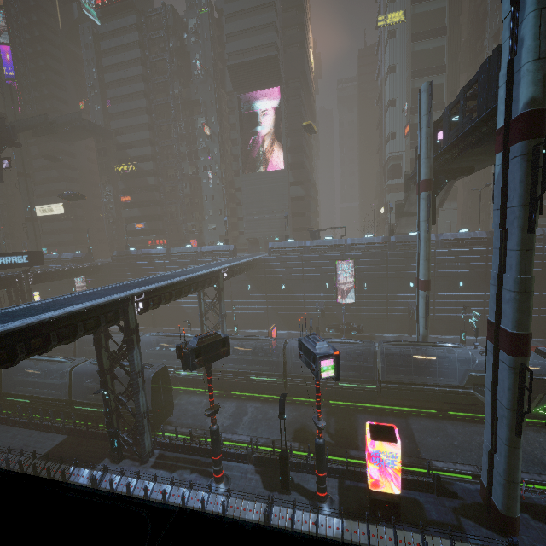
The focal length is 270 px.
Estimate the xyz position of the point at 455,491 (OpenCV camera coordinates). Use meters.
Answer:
(10.09, 12.12, 15.12)

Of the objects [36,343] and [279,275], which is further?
[279,275]

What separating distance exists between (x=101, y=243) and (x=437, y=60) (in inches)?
3326

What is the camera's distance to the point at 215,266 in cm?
2992

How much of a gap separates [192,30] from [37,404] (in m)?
65.3

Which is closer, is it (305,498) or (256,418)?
(305,498)

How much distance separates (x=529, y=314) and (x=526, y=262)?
2231mm

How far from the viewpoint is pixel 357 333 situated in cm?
3800

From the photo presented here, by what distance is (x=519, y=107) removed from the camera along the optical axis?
36.0 ft

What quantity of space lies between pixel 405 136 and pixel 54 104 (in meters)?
76.5

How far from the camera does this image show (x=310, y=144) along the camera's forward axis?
233 feet

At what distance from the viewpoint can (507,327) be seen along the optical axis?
12.2m

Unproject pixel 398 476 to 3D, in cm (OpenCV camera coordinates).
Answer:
(732, 1183, 1588)

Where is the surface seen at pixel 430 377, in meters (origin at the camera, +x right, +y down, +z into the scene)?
(13.06, 8.67, 22.66)

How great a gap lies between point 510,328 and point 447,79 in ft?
189

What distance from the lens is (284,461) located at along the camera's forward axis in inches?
617

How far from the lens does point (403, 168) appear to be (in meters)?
53.6

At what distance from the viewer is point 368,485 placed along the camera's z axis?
14945 millimetres

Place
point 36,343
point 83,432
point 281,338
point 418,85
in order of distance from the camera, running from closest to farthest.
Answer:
point 36,343 < point 83,432 < point 281,338 < point 418,85

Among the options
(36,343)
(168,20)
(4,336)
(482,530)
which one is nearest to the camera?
(4,336)

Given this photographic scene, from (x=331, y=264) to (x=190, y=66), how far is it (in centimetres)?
5202

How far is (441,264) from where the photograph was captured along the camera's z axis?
36.8 meters

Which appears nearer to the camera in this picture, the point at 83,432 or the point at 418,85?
the point at 83,432
